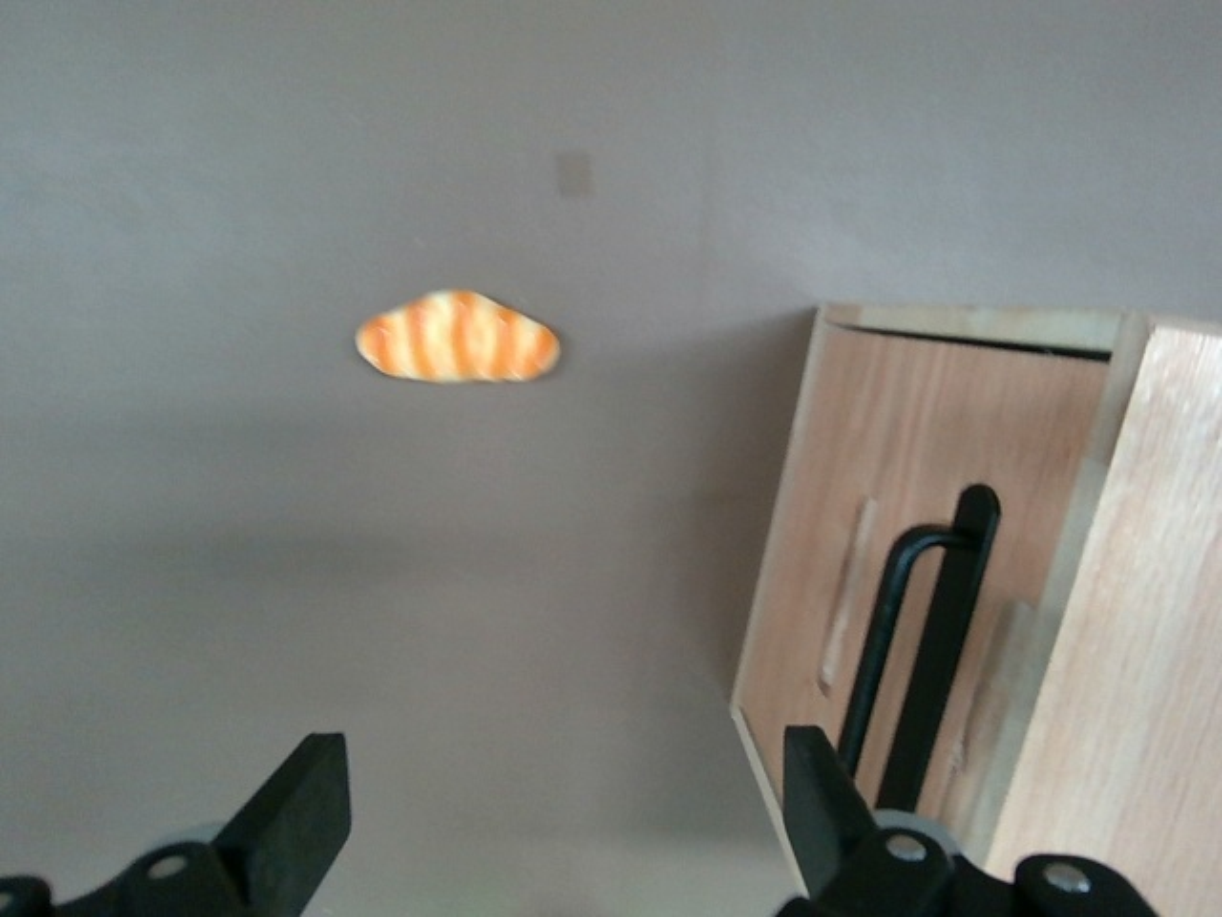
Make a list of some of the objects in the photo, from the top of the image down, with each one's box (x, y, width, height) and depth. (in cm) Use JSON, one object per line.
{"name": "orange striped bread", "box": [355, 290, 204, 92], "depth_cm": 50.3}
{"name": "wooden cabinet", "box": [731, 306, 491, 607], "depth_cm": 26.3}

